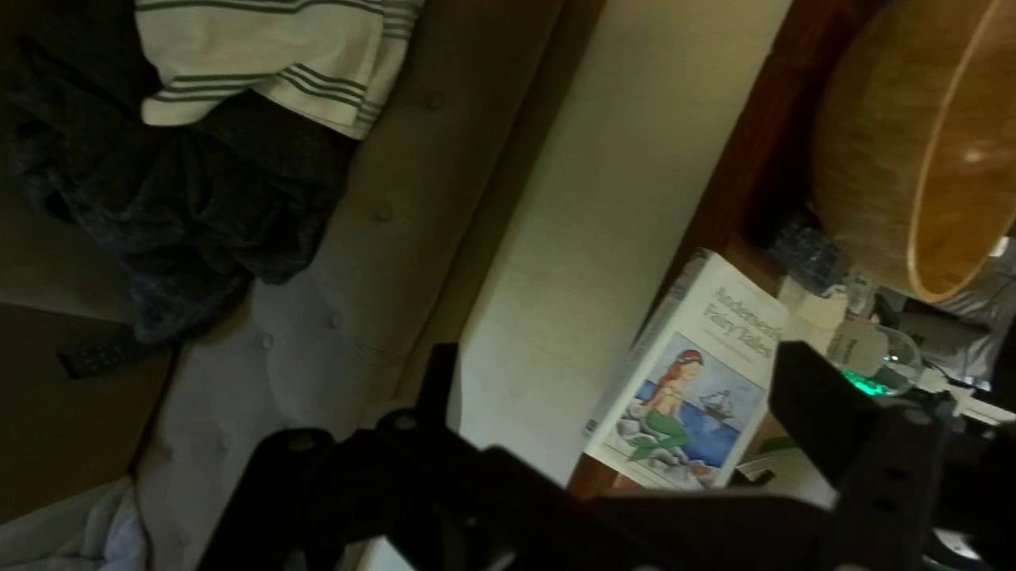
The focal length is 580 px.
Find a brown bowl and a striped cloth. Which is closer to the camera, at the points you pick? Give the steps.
Brown bowl: at (915, 124), depth ≈ 39.0 cm
Striped cloth: at (312, 52), depth ≈ 68.9 cm
Depths: 39.0 < 68.9
Closer: brown bowl
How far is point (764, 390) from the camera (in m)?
0.51
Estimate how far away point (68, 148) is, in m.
0.63
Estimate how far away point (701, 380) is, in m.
0.49
